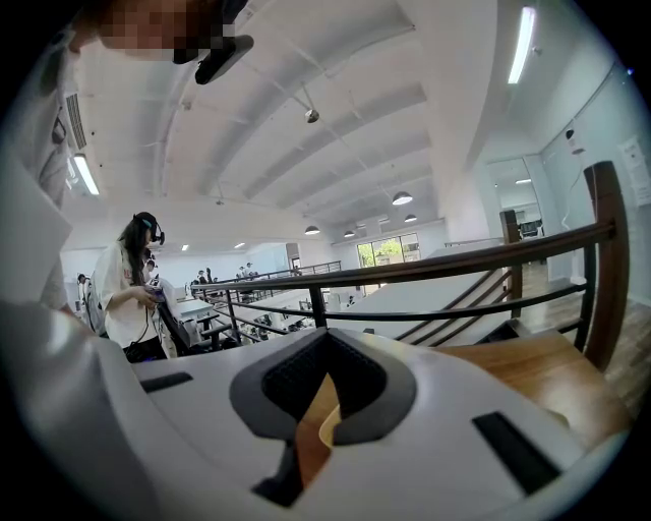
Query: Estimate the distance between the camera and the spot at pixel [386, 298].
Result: approximately 2.12 metres
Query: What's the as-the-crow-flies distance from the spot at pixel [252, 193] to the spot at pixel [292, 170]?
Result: approximately 1.62 metres
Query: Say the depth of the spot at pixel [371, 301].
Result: approximately 2.24 metres
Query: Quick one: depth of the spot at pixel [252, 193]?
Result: approximately 4.57 metres
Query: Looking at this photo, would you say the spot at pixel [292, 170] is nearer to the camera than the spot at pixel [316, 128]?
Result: no
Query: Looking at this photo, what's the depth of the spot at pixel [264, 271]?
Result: approximately 5.77 metres
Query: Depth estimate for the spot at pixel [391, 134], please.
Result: approximately 3.00 metres
